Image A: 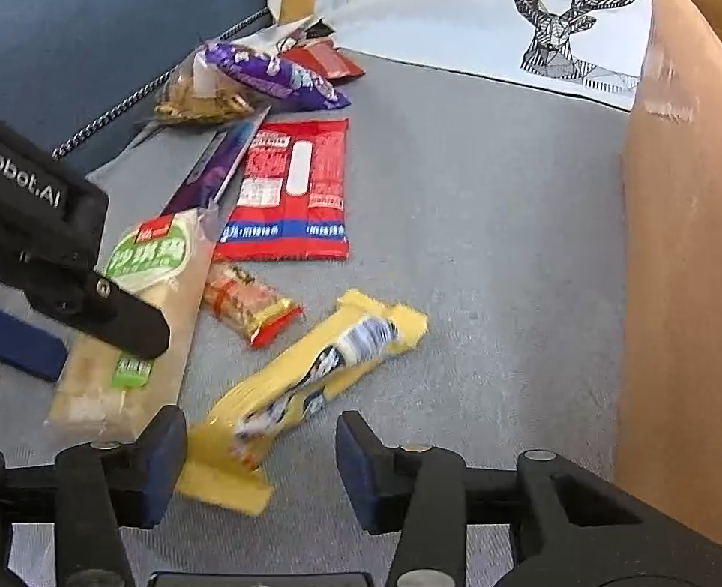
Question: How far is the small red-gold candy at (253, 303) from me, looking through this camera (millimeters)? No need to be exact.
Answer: Approx. 228 mm.

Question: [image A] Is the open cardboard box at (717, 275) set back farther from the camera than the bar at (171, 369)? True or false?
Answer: False.

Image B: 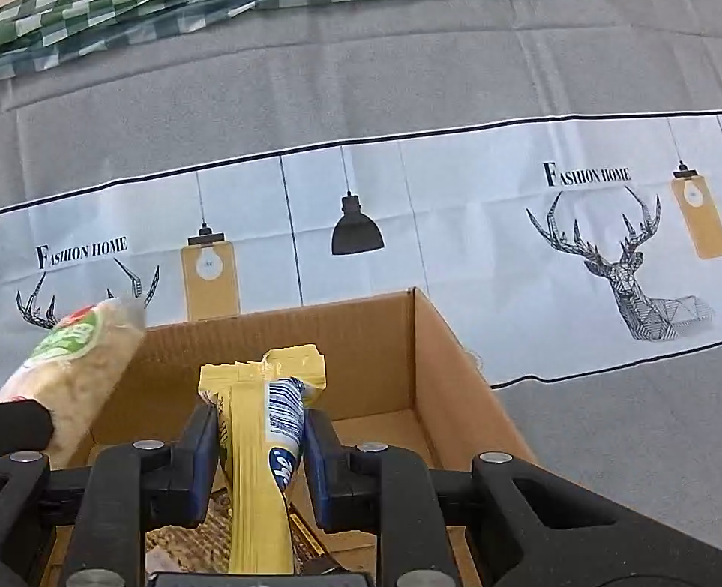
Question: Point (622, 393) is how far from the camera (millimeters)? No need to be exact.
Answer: Approx. 466 mm.

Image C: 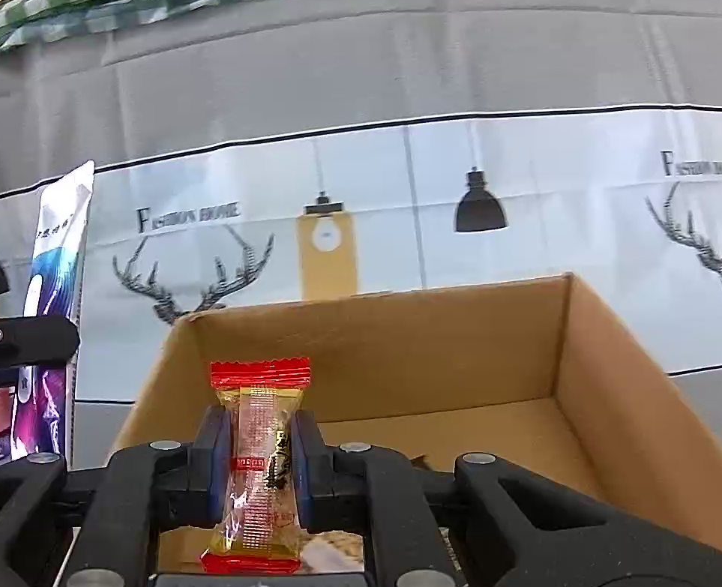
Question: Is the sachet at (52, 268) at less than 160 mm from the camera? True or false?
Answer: False.

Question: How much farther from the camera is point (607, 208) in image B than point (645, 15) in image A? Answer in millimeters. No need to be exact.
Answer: 180 mm.

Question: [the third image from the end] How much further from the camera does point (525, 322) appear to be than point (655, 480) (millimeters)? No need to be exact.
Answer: Approx. 95 mm.

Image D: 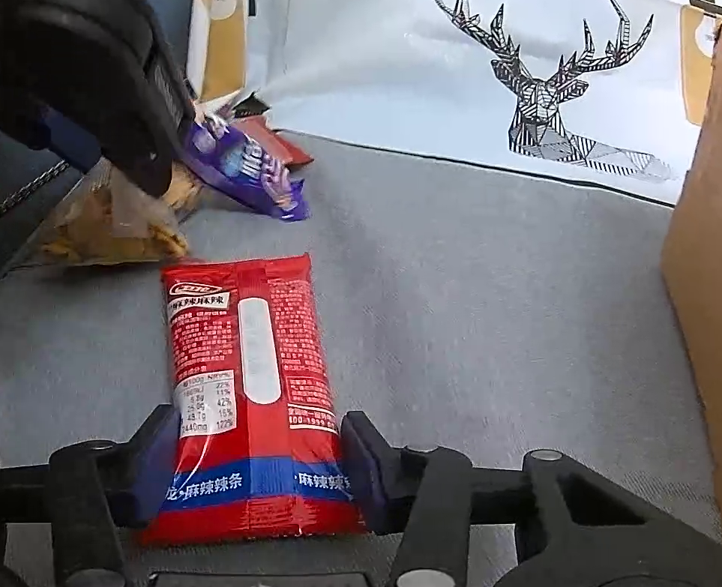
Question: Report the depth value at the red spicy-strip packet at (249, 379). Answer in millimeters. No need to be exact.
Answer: Approx. 144 mm.

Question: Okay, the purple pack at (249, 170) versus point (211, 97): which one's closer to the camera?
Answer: The purple pack at (249, 170).

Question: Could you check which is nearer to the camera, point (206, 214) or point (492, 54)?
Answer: Point (206, 214).

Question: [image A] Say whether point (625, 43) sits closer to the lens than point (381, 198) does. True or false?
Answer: False.

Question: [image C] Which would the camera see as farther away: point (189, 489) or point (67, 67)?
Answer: Point (67, 67).

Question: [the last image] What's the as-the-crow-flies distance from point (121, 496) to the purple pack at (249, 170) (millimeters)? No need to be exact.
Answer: Approx. 198 mm.

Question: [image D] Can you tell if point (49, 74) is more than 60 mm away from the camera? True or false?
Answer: True.

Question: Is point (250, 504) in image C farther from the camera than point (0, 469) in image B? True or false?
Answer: True.

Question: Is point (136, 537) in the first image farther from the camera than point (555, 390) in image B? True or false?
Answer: False.

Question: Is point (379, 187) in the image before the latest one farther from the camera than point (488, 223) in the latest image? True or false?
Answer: True.

